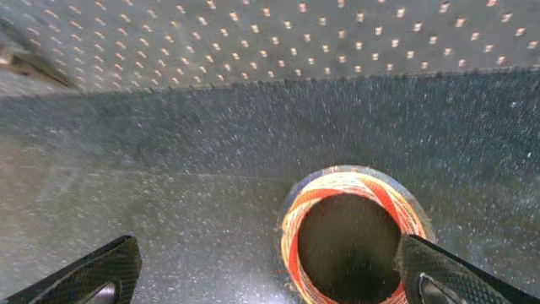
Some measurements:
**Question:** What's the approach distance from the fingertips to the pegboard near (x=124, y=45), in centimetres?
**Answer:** Around 19.6 centimetres.

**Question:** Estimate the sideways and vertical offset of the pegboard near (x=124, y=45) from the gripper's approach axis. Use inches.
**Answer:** Left: 5.4 inches; up: 1.7 inches.

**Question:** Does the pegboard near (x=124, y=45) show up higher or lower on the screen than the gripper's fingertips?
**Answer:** Higher.

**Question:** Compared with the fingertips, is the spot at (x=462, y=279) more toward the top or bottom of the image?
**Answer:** Bottom.

